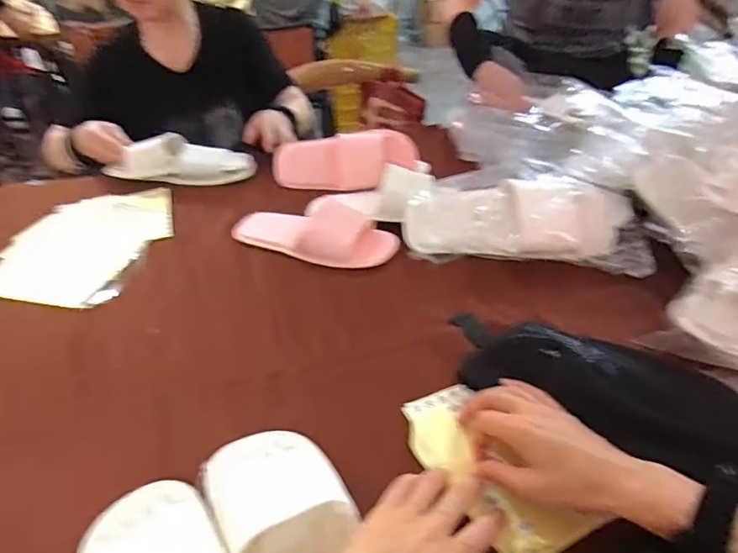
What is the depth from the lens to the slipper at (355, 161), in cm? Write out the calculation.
Edges: (272, 174), (418, 152)
True size parallel to the image plane: about 24.8 cm
Size in the image = sqrt((418 - 272)^2 + (174 - 152)^2) = 148 px
Focal length: about 490 px
Depth = focal length * true size / size in the image = 490 * 24.8 / 148 = 82.1 cm
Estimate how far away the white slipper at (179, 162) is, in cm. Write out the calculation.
Edges: (123, 153), (257, 166)
True size parallel to the image plane: about 24.1 cm
Size in the image = sqrt((257 - 123)^2 + (166 - 153)^2) = 135 px
Depth = focal length * true size / size in the image = 490 * 24.1 / 135 = 87.5 cm
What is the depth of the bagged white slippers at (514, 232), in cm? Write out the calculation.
Edges: (403, 213), (646, 237)
True size parallel to the image plane: about 33.0 cm
Size in the image = sqrt((646 - 403)^2 + (237 - 213)^2) = 244 px
Depth = focal length * true size / size in the image = 490 * 33.0 / 244 = 66.3 cm
